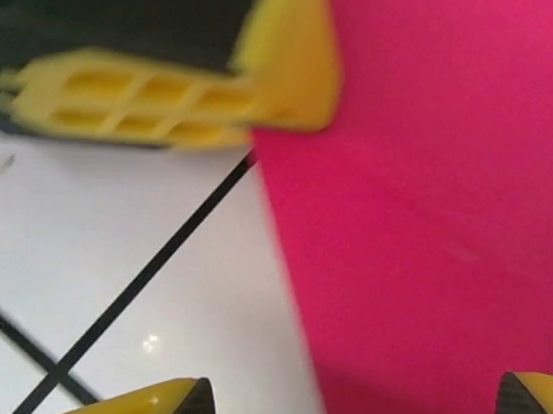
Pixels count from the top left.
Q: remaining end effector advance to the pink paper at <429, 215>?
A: Approximately 2.6 inches
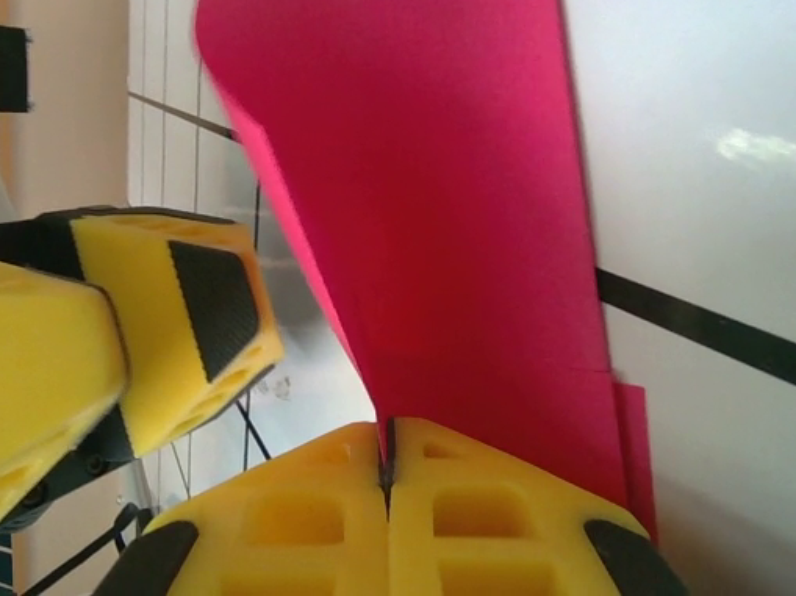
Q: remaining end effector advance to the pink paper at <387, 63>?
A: Approximately 1.9 inches
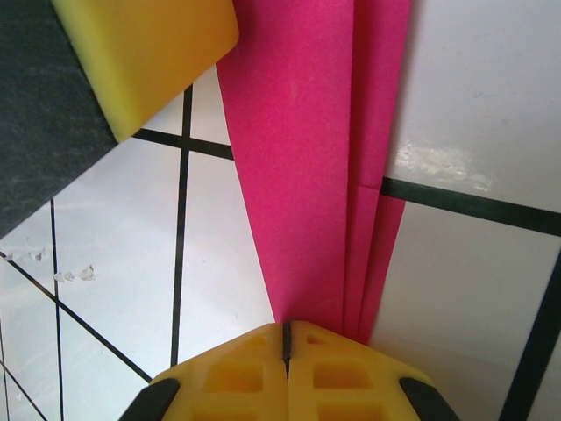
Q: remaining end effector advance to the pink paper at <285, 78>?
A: Approximately 0.7 inches
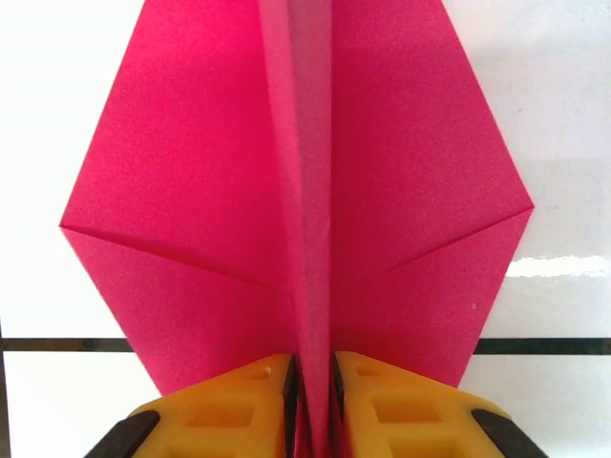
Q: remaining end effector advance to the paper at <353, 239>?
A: Approximately 0.4 inches
